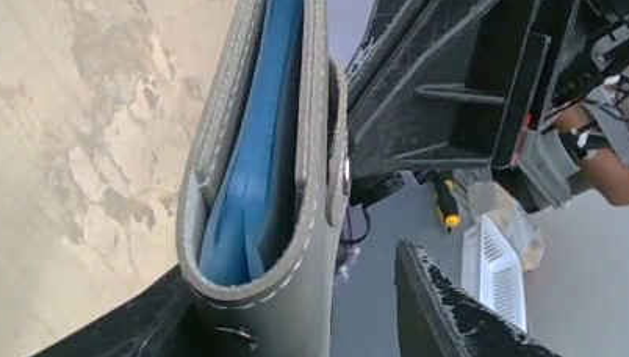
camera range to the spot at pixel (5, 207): 42 centimetres
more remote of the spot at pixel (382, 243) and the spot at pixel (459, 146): The spot at pixel (382, 243)
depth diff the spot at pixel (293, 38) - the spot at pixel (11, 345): -26 centimetres
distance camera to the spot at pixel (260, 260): 10 centimetres
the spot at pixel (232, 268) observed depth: 9 centimetres
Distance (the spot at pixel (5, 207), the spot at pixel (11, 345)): 9 centimetres
